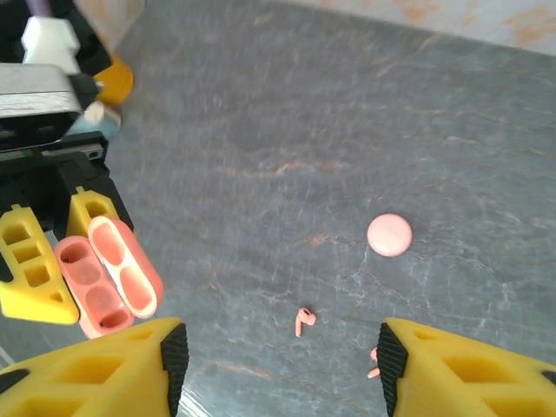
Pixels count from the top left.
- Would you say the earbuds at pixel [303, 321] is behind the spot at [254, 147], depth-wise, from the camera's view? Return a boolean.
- False
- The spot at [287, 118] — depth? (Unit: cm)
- 49.6cm.
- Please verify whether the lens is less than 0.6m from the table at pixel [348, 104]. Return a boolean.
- True
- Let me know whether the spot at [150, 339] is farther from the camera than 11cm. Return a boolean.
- False
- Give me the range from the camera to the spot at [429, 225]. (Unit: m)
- 0.395m.
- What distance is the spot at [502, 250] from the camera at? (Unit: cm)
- 36.6cm.
